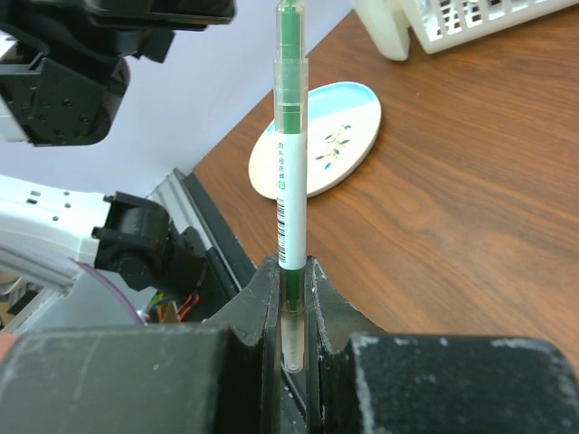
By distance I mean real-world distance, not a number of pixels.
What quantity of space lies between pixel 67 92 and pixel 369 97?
358 mm

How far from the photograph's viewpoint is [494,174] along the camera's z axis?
33.4 centimetres

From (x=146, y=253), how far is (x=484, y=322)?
1.067 feet

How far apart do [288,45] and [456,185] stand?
0.987ft

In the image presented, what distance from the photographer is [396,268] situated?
0.34m

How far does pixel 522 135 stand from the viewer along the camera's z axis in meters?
0.34

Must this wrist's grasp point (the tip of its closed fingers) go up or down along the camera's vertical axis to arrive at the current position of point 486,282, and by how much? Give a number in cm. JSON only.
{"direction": "down", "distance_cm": 3.1}

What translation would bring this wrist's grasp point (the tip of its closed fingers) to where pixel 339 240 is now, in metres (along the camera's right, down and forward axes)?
(0.049, 0.002, 0.244)

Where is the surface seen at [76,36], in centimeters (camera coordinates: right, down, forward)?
(-14.1, -11.9, 22.4)

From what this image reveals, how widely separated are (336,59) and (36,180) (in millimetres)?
540

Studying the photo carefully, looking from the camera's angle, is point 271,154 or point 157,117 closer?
point 271,154

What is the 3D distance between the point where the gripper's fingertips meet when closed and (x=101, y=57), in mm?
203

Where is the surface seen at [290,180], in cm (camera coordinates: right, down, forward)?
(-0.2, -1.3, 11.1)

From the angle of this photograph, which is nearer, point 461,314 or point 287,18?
point 287,18

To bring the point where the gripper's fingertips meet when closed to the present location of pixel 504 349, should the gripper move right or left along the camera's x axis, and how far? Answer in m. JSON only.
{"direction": "right", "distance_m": 0.021}

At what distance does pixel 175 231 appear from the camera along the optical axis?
574mm

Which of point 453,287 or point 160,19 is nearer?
point 160,19

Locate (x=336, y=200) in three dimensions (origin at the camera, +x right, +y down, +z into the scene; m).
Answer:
(0.047, -0.027, 0.428)

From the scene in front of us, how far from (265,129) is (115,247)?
331mm

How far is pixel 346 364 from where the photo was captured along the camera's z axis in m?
0.04

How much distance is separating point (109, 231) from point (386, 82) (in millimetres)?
398

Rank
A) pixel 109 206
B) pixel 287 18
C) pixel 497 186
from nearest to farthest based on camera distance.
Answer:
pixel 287 18 < pixel 497 186 < pixel 109 206

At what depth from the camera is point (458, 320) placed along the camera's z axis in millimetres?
285

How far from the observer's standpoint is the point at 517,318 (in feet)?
0.86

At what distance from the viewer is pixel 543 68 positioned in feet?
1.20

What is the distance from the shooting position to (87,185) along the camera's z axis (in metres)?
0.63

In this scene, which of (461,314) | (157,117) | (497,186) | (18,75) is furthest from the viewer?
(157,117)
